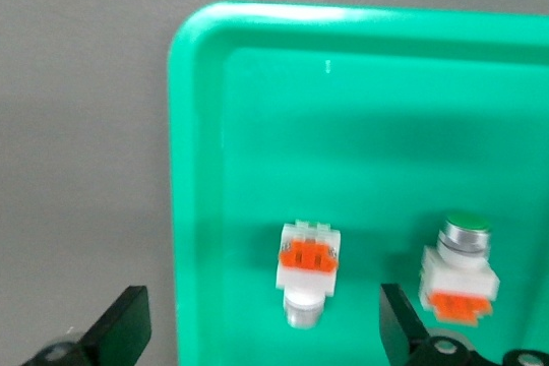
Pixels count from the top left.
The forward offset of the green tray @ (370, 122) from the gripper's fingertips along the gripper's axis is 3.3 in.
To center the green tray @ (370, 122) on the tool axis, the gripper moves 2.3 in to the right and 3.1 in up.
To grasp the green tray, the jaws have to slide right.
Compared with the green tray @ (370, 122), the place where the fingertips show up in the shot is lower.
